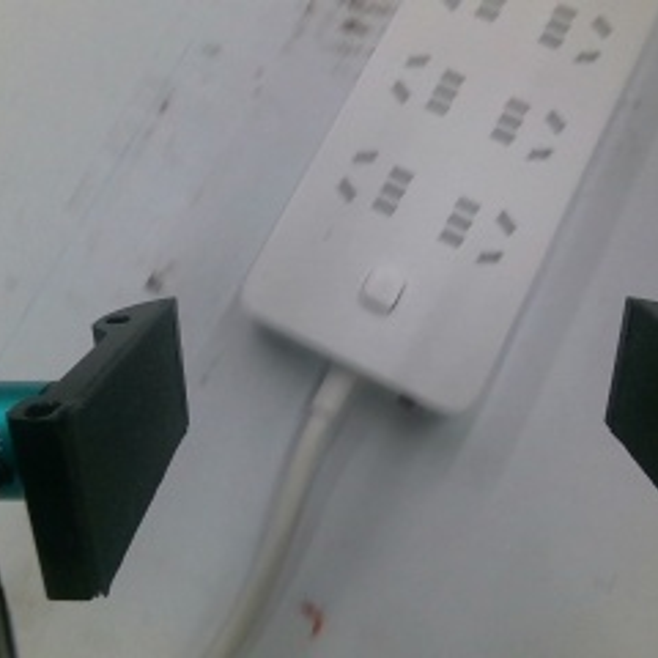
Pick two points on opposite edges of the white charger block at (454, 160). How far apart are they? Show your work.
Actual size ≈ 8.4 cm
Edges: (344, 108), (562, 212)
Size in the image = √((562 − 344)² + (212 − 108)²) = 242 px
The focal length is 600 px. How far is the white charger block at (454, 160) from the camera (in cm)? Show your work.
Depth = focal length × actual size / size in the image = 600 × 8.4 / 242 = 20.8 cm
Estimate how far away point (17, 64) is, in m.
0.251
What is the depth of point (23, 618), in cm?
20.8
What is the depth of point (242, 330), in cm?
22.5
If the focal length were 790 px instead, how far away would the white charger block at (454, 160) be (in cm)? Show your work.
Depth = focal length × actual size / size in the image = 790 × 8.4 / 242 = 27.4 cm
